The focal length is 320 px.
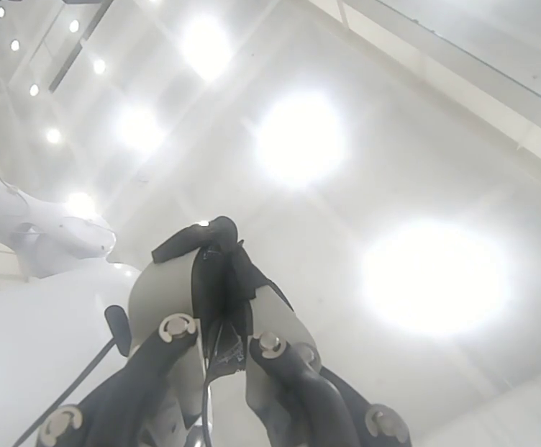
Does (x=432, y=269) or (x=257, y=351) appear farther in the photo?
(x=432, y=269)

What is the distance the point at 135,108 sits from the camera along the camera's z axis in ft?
18.222

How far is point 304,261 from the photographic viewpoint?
16.195 feet

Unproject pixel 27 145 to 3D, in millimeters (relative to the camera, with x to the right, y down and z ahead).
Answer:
(-4813, -1518, 5988)

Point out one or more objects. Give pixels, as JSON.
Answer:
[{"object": "black zip tie", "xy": [75, 383]}]

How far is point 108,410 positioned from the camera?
0.208 feet

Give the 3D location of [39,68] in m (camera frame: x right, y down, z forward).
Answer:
(-4.570, -2.998, 6.182)

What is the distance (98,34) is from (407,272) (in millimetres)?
6589

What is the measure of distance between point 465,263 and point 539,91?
216.0 centimetres

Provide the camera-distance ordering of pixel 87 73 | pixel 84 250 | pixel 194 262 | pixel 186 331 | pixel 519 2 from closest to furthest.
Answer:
pixel 186 331 < pixel 194 262 < pixel 84 250 < pixel 519 2 < pixel 87 73

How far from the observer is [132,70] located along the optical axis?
5.669m

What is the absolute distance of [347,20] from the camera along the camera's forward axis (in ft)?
16.858

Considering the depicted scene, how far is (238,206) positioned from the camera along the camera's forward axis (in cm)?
512.3

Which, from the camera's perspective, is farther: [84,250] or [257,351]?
[84,250]

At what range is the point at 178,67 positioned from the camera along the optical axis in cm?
553.2

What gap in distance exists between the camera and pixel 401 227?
193.32 inches

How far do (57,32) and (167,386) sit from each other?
813.9 cm

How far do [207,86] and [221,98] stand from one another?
0.332 meters
